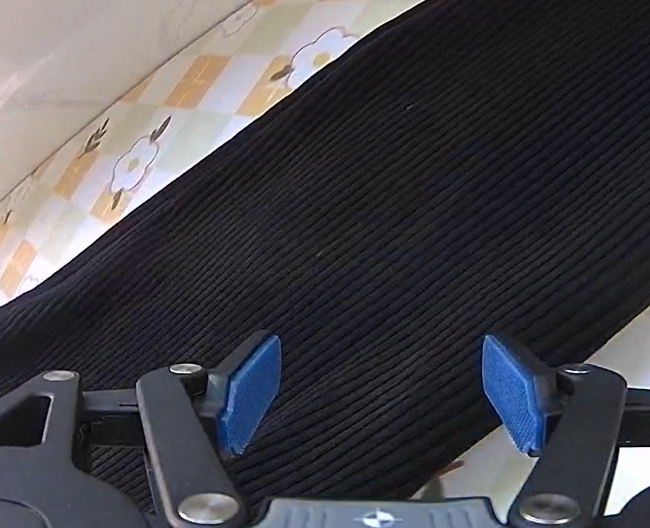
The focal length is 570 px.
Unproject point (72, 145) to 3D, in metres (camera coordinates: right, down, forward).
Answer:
(-0.253, -0.112, 0.529)

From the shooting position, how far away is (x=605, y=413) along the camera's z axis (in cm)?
7.8

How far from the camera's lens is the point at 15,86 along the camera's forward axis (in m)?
0.475

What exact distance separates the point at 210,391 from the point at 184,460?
3.1cm

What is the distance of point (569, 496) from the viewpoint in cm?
5.9

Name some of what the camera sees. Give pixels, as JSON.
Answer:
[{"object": "pants", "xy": [461, 152]}]

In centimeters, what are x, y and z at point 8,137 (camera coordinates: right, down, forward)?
(-33.0, -12.0, 52.2)

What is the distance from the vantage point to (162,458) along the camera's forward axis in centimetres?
7.2

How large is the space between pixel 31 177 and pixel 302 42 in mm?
363

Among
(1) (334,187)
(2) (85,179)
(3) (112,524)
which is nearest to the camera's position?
(3) (112,524)

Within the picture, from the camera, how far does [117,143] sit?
0.473m

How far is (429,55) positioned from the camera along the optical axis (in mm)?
248

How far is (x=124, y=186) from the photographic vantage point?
0.435 m

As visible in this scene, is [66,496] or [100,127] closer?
[66,496]

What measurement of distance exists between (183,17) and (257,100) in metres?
0.149

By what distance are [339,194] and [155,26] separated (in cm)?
31.9

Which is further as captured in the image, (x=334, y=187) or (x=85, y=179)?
(x=85, y=179)

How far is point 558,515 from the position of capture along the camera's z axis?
5.6 cm
